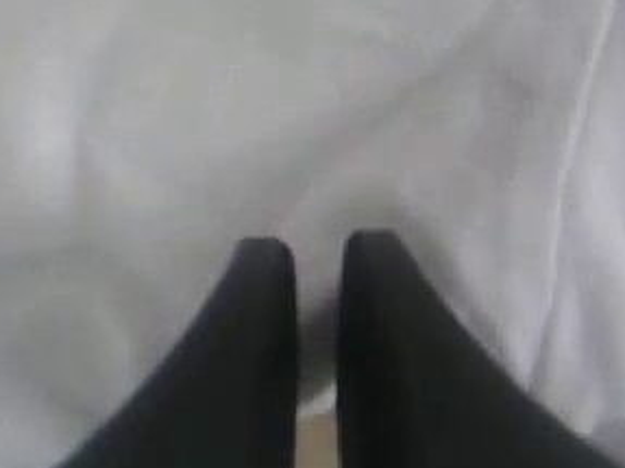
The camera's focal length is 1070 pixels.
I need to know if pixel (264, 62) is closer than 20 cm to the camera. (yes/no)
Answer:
yes
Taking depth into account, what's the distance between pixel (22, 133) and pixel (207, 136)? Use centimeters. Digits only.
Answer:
2.5
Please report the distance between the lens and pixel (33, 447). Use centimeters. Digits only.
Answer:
15.6
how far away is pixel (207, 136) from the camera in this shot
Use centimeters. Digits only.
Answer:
13.9
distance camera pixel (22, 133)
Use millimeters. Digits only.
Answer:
142
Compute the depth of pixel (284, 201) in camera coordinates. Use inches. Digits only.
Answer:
5.5
